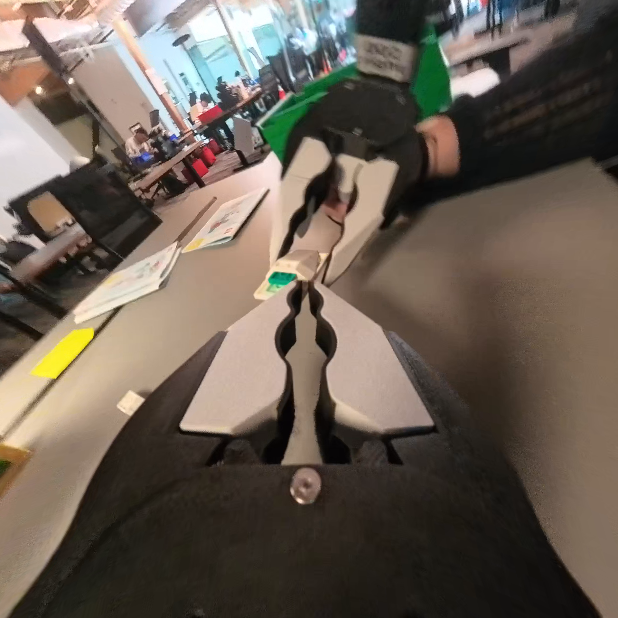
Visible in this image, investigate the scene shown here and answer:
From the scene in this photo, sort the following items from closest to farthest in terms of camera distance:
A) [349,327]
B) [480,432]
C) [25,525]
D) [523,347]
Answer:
[480,432], [349,327], [523,347], [25,525]

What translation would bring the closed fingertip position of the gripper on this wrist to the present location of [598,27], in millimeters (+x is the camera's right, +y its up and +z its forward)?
(230, 209, 54)

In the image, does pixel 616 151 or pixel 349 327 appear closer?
pixel 349 327

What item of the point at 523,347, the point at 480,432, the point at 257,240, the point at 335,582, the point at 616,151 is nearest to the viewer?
the point at 335,582

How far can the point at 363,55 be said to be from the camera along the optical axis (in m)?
0.177

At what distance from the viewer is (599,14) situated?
0.212 metres

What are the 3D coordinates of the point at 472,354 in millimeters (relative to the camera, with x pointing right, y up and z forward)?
(100, -28, 158)

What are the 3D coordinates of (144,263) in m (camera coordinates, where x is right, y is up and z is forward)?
(-0.319, 0.089, 0.503)

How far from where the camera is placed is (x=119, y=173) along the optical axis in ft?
5.962

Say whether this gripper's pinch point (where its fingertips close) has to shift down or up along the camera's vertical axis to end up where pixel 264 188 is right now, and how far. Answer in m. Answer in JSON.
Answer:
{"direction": "up", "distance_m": 0.234}

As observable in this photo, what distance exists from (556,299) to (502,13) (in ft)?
18.157

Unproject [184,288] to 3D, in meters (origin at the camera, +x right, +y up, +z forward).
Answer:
(-0.179, 0.029, 0.373)

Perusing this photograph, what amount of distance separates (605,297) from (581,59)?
20.9 centimetres

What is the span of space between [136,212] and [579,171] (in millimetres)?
2403

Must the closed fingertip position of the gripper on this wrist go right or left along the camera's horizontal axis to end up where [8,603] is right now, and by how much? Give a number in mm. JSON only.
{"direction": "left", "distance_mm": 190}

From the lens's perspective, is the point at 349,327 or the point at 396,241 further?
the point at 396,241

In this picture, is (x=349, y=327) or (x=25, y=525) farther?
(x=25, y=525)

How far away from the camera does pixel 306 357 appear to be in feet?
0.672

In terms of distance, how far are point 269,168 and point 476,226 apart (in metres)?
0.544

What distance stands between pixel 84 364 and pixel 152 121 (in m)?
5.876

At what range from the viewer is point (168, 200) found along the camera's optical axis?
498.6 cm

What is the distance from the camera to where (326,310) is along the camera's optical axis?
108 mm

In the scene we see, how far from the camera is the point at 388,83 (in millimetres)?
191

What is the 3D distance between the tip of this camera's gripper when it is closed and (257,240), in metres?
0.263

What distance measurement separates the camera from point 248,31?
489.6 cm

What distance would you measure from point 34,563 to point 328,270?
28.0 cm

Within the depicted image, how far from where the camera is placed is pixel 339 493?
0.049 metres
